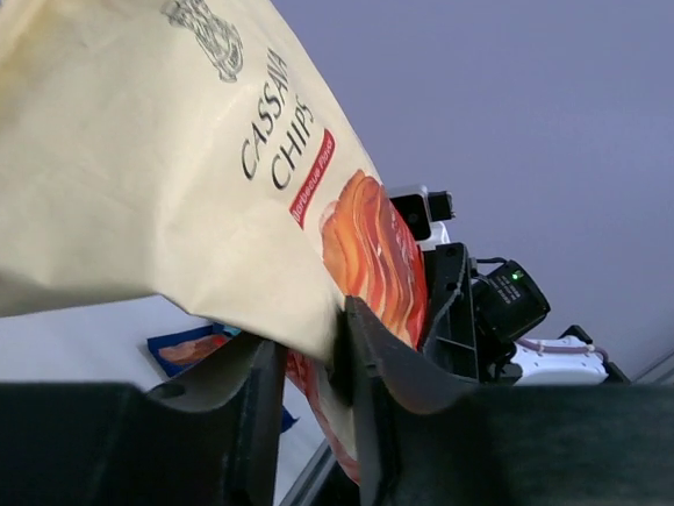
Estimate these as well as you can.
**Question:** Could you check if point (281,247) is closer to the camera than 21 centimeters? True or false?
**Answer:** true

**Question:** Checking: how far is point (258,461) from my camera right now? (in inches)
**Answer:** around 3.2 inches

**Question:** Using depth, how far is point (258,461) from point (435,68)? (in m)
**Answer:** around 0.781 meters

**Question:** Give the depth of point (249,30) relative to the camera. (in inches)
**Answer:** around 4.6 inches

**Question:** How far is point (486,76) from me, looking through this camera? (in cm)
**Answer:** around 73.4 centimeters

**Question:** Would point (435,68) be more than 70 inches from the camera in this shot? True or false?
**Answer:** false

